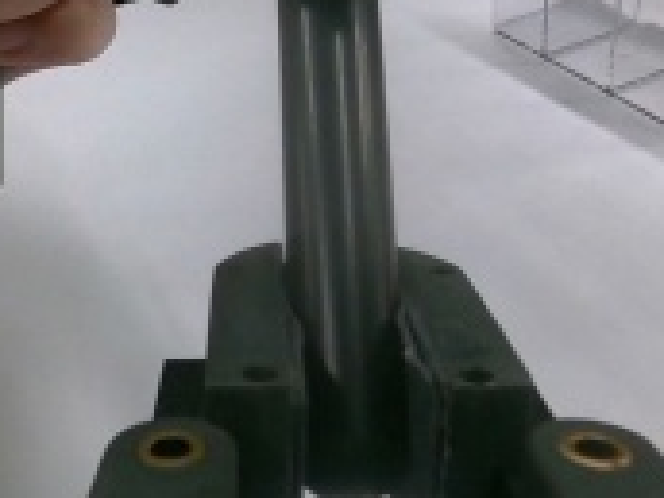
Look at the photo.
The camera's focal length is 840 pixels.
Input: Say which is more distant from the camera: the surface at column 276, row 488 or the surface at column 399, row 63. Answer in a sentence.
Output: I'd go with the surface at column 399, row 63.
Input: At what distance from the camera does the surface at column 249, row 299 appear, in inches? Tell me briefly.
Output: Depth: 3.6 inches.
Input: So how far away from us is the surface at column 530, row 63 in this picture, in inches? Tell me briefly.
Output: Estimated at 15.0 inches.
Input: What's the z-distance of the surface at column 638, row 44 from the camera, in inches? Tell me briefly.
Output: About 12.7 inches.
